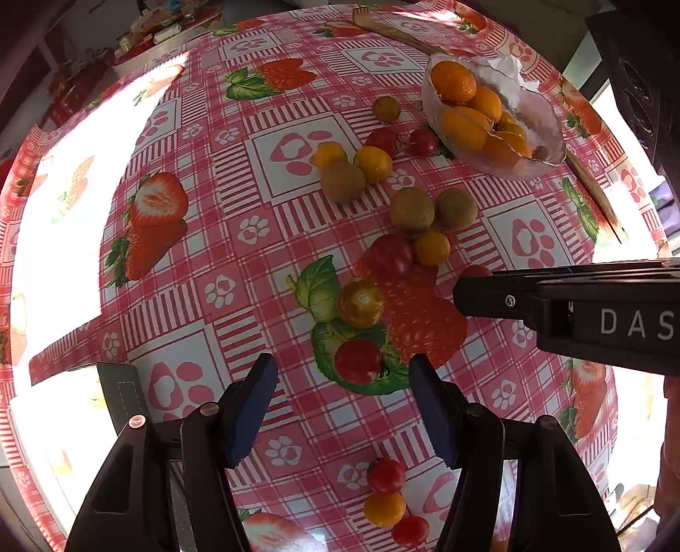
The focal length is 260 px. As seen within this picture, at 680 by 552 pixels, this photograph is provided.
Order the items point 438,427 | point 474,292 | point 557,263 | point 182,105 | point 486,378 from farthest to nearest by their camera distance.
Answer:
point 182,105 > point 557,263 > point 486,378 > point 474,292 > point 438,427

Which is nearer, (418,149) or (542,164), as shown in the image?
(542,164)

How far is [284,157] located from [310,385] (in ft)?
0.472

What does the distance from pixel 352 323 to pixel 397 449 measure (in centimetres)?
7.4

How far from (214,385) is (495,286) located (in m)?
0.144

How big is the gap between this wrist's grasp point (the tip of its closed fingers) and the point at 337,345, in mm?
7

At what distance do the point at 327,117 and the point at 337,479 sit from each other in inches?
9.45

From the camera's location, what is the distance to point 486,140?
0.120 metres

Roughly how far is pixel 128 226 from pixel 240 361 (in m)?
0.137

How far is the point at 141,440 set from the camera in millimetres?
49

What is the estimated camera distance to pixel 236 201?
5.88 inches

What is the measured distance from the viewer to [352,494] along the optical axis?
0.368 ft

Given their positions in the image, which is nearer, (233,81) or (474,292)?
(474,292)

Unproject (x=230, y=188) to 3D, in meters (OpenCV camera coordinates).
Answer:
(-0.073, -0.066, 0.151)

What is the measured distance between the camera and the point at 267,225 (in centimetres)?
14.6

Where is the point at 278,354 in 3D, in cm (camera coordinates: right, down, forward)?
(-3.3, 3.3, 12.9)

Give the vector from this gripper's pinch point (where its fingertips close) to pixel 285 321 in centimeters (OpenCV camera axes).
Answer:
(-2.9, -1.8, 0.3)

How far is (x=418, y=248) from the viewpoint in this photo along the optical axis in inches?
5.28

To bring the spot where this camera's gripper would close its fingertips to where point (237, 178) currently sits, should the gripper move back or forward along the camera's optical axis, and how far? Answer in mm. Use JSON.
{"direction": "forward", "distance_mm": 23}

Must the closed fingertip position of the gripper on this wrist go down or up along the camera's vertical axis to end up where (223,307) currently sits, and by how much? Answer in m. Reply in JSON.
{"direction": "up", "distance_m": 0.025}

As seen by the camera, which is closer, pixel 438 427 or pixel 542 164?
pixel 438 427

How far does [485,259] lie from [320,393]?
0.125m

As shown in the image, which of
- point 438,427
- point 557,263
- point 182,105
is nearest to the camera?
point 438,427

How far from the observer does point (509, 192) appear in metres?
0.162

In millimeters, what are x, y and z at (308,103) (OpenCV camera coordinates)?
(-28, -152, 174)

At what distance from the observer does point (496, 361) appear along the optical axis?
13.2cm

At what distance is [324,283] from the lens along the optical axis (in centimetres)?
13.9
